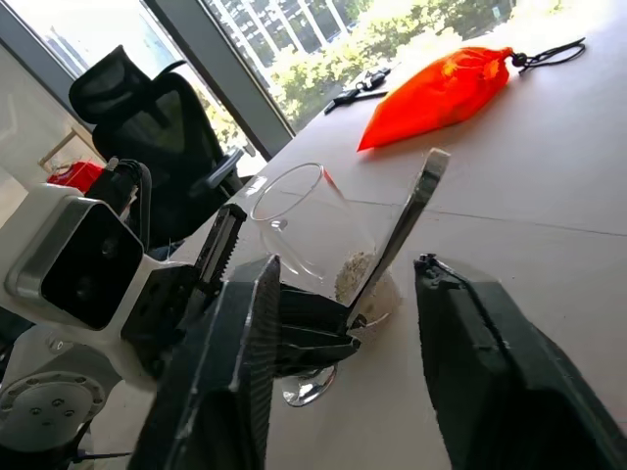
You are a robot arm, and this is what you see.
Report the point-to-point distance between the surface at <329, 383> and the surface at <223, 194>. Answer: 33.1 inches
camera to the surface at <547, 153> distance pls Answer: 13.6 inches
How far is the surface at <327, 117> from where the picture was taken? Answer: 31.5 inches
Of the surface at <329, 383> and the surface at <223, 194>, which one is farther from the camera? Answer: The surface at <223, 194>
